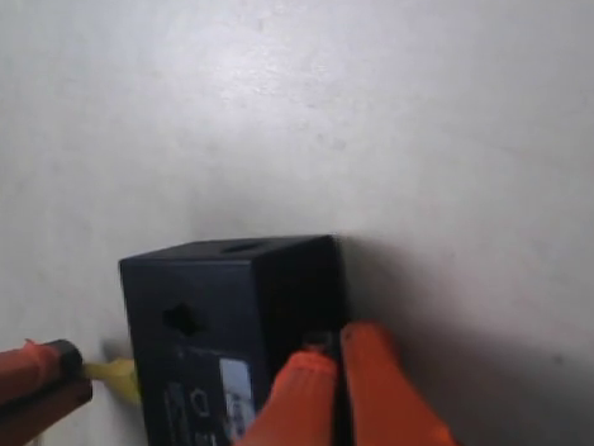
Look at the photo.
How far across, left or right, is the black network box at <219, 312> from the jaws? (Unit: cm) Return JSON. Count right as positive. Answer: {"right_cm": -2.2}
